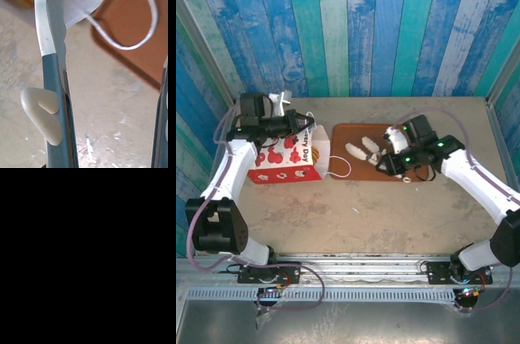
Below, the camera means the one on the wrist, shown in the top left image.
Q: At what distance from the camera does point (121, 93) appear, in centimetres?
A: Close to 28 centimeters.
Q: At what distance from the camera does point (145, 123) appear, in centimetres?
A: Close to 26 centimeters.
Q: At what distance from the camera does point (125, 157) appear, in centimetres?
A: Close to 26 centimeters.
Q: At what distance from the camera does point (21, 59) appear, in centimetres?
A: Close to 38 centimeters.
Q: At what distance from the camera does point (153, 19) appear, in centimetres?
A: Close to 27 centimeters.
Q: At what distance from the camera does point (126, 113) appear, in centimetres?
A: Close to 27 centimeters.
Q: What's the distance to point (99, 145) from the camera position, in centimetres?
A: I'd estimate 28 centimeters.
